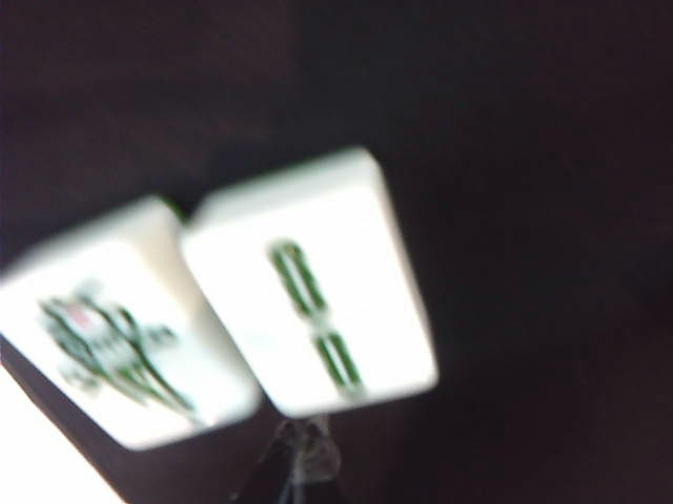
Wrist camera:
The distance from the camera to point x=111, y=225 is 9.0 cm.
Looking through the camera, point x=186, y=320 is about 8.2 cm away.
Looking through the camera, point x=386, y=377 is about 8.8 cm away.
